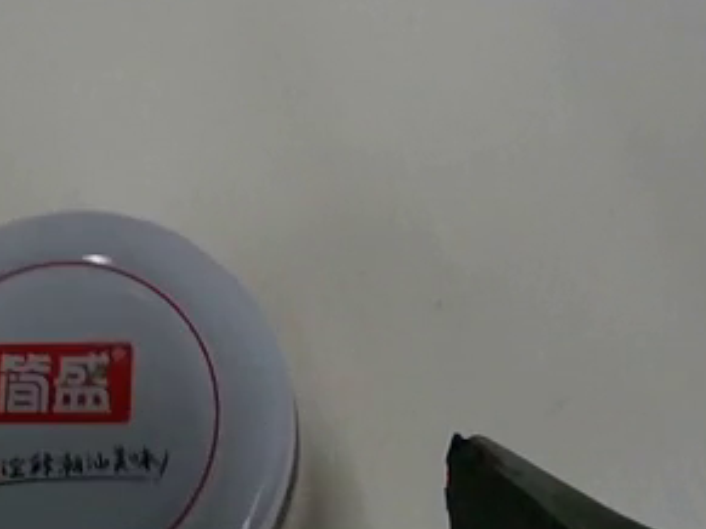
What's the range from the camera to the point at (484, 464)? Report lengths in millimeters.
About 134mm
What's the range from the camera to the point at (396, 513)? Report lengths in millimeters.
About 208mm
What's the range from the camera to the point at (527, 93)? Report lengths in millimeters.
About 243mm
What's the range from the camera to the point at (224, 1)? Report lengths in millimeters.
About 255mm
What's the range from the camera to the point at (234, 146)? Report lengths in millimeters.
About 240mm
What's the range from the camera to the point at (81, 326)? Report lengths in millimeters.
About 126mm
